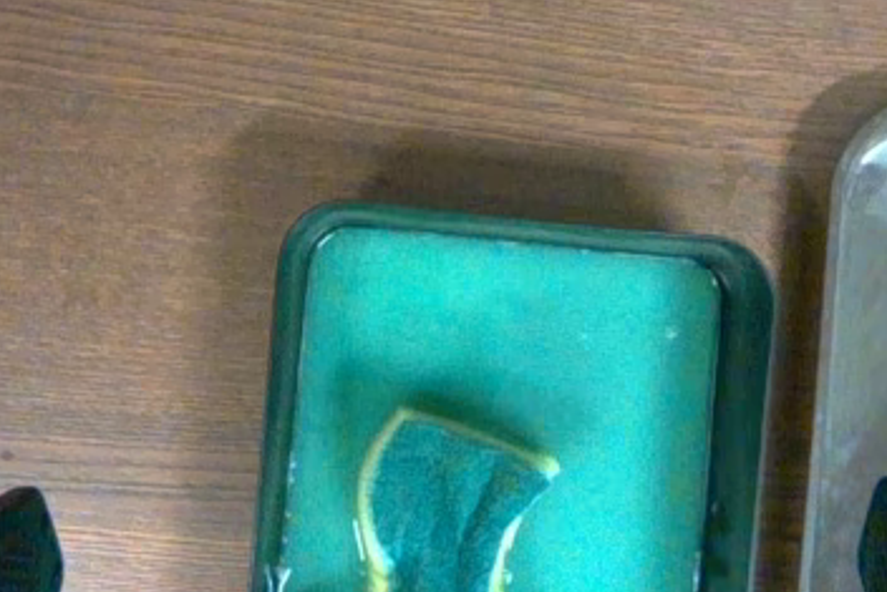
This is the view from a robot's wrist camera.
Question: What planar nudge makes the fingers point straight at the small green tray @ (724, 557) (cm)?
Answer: 10.4 to the right / 18.5 down

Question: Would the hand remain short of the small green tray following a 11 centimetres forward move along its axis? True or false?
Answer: True

